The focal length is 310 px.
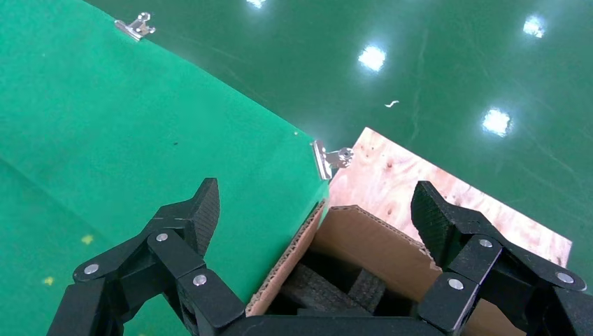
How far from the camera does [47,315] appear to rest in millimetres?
432

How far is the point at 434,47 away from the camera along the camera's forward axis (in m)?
0.602

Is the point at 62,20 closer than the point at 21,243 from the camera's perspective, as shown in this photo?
No

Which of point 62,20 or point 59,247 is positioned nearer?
point 59,247

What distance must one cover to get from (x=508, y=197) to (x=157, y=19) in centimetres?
73.7

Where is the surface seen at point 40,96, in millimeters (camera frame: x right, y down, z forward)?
(-477, -139, 558)

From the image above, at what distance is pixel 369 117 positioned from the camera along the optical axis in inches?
21.54

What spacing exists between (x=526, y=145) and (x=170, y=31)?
0.704 meters

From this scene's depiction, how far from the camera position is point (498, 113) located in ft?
1.811

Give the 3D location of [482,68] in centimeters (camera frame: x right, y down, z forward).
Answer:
(35.7, -20.0, 58.6)

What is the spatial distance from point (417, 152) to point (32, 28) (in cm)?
78.6

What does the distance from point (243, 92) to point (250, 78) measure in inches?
1.32

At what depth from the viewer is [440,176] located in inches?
19.97

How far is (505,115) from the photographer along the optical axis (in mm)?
551

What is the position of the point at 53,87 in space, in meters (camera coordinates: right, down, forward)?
(-0.458, -0.156, 0.565)

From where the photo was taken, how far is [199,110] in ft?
1.795

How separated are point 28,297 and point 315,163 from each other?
47.1 centimetres

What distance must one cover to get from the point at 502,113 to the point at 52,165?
0.796 metres

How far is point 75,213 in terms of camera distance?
1.580 feet

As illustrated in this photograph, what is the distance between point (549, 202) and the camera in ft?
1.630
